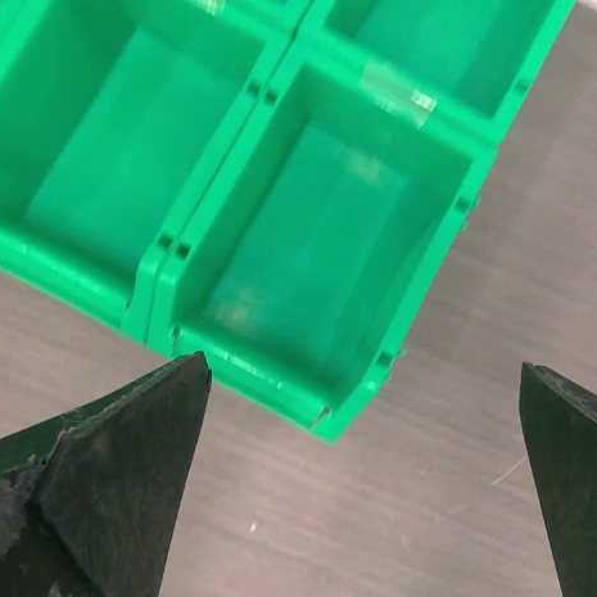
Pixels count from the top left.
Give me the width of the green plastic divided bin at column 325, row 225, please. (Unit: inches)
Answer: Width-wise, the green plastic divided bin at column 325, row 225 comes in at 4.7 inches.
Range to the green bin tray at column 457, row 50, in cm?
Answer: The distance from the camera to the green bin tray at column 457, row 50 is 37.0 centimetres.
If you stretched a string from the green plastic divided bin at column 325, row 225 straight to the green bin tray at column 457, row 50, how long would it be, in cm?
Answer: Measured point to point, the green plastic divided bin at column 325, row 225 and the green bin tray at column 457, row 50 are 14.8 centimetres apart.
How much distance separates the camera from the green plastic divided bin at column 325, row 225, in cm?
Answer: From the lens, the green plastic divided bin at column 325, row 225 is about 35.7 centimetres away.
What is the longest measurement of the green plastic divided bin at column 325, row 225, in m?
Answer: The estimate for the length of the green plastic divided bin at column 325, row 225 is 0.173 metres.
